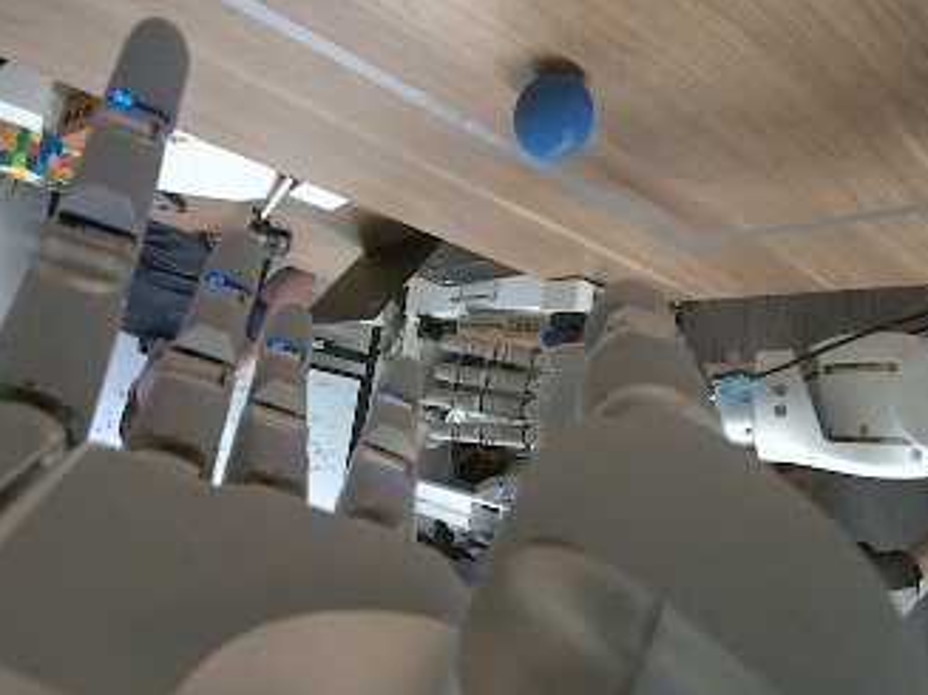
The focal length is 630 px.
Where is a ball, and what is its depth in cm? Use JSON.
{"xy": [557, 97], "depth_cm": 43.1}
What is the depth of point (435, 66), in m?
0.47
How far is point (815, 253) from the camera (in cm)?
67.3
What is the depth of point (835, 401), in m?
0.42
